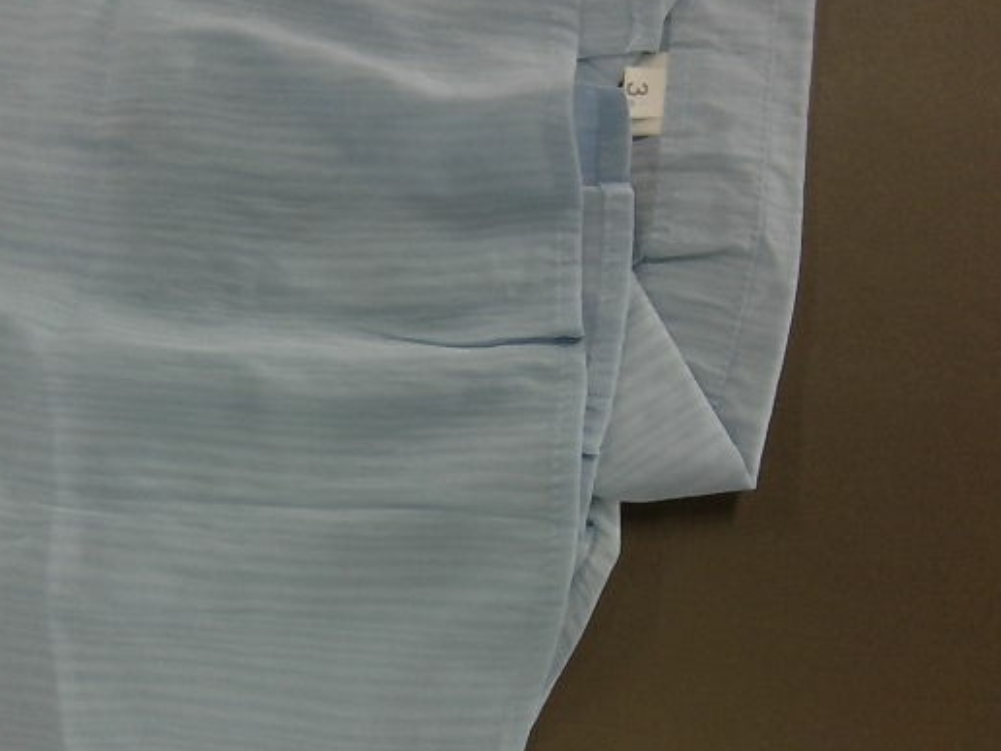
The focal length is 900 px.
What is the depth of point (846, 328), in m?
0.251
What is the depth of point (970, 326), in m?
0.247
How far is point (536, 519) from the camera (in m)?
0.249
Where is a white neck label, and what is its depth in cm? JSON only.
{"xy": [645, 96], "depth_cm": 26.2}
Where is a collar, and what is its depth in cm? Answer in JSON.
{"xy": [726, 336], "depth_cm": 25.3}
